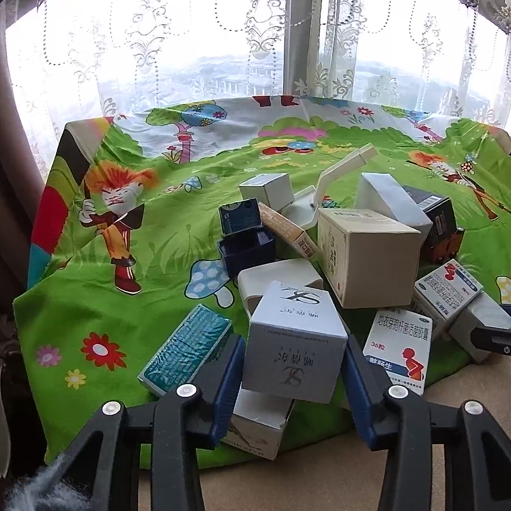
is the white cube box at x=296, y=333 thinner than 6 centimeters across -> Yep.
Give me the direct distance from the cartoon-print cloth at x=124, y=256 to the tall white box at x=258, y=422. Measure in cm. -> About 21.9 centimeters.
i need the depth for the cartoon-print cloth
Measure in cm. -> About 23.5 centimeters.
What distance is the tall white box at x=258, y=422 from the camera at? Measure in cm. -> About 10.9 centimeters.
